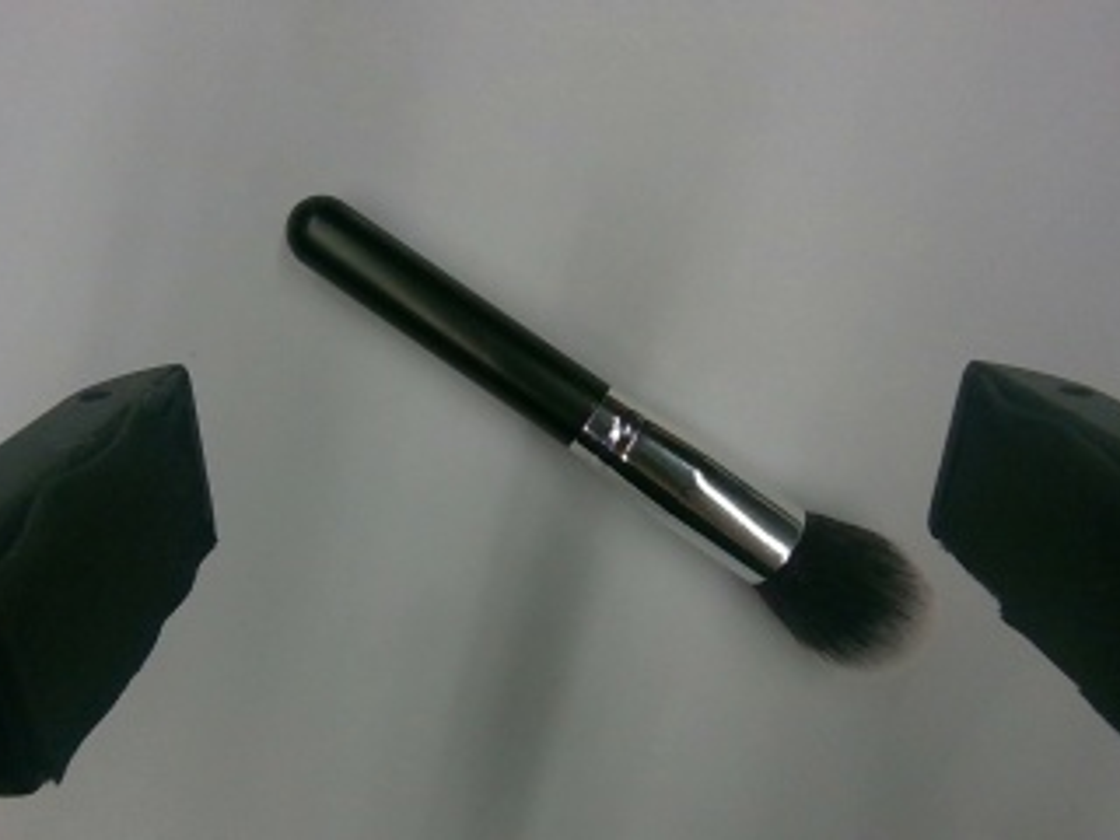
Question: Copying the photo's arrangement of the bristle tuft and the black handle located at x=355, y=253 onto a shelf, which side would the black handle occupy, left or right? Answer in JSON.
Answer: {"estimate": "left"}

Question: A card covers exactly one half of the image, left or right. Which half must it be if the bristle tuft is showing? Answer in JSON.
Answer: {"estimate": "left"}

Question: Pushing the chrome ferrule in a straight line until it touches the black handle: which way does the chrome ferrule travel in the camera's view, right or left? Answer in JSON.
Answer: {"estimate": "left"}

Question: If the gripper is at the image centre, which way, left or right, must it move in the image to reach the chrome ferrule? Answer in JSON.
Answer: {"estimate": "right"}

